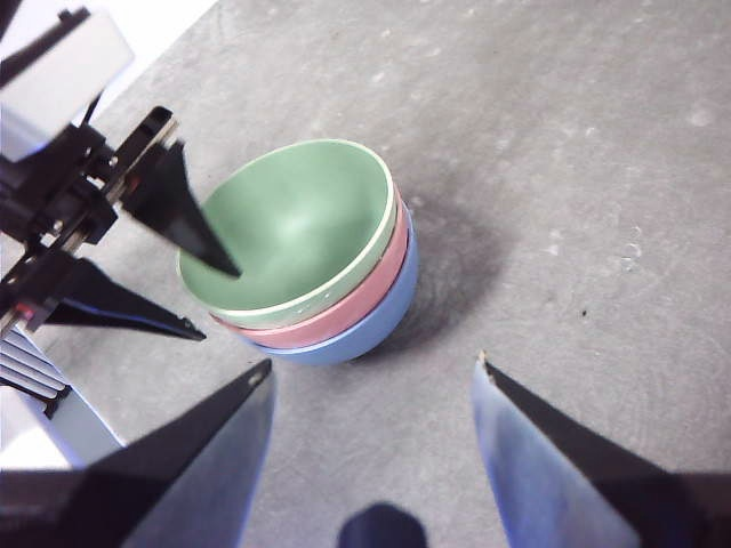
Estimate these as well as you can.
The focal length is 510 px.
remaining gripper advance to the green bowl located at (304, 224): 26.9 cm.
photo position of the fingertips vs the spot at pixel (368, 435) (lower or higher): Higher.
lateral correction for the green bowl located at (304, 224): Left.
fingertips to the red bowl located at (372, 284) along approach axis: 15.6 cm.
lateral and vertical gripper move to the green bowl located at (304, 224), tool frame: Left 5.4 cm and down 3.7 cm.
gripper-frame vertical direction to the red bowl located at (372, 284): Down.
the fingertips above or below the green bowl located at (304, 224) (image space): Below.
